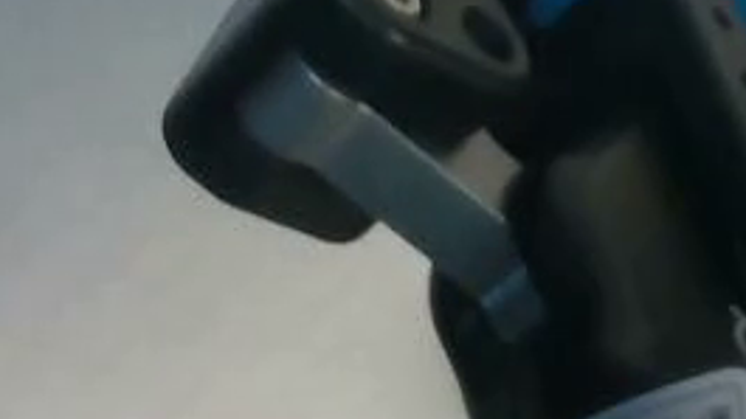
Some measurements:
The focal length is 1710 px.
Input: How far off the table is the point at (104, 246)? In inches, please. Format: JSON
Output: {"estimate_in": 0.0}
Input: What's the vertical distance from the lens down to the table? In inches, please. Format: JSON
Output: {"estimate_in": 9.0}
